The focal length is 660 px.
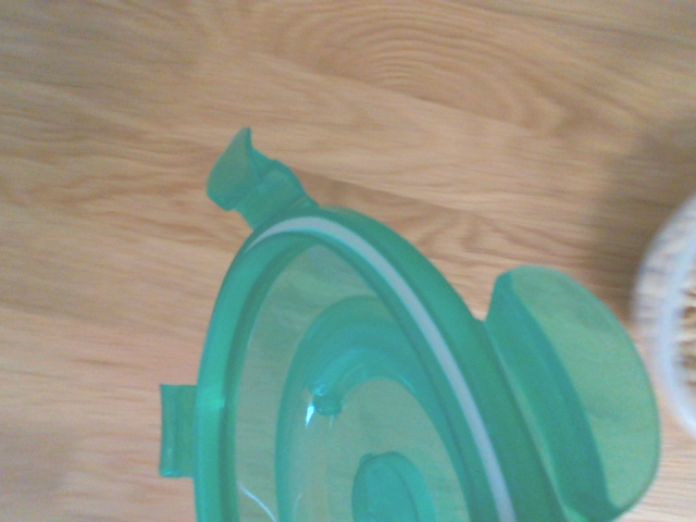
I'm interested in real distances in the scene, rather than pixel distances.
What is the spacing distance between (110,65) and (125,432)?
194mm

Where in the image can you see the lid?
[413, 413]

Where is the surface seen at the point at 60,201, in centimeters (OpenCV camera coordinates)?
(-14.9, -2.7, 34.2)

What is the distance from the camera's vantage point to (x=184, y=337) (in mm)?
359

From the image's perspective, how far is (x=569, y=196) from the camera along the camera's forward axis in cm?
37.3

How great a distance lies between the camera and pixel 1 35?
328 mm

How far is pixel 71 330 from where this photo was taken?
1.154 ft

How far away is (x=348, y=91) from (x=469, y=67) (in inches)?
2.61

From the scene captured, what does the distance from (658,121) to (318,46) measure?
194 millimetres

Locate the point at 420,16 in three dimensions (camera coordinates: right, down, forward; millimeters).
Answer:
(37, -125, 348)

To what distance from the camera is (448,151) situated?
36.0 centimetres

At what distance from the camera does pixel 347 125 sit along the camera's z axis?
1.155ft

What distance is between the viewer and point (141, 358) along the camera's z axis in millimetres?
358

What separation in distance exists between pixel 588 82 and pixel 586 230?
3.22 inches

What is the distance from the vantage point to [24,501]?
1.184ft
